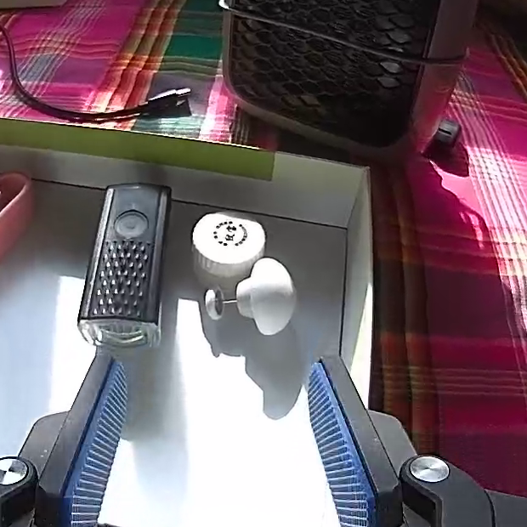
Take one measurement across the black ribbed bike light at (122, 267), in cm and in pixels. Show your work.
Physical size ≈ 2.6 cm
Edges: (89, 265), (161, 270)
Size in pixels = √((161 - 89)² + (270 - 265)²) = 72 px
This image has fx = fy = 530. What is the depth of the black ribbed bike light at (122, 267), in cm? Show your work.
Depth = focal length · physical size / size in pixels = 530 · 2.6 / 72 = 19.1 cm
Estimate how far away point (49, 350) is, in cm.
17.9
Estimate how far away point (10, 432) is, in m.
0.158
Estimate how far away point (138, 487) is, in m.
0.148
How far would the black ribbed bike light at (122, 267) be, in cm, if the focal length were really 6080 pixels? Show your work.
Depth = focal length · physical size / size in pixels = 6080 · 2.6 / 72 = 219.6 cm
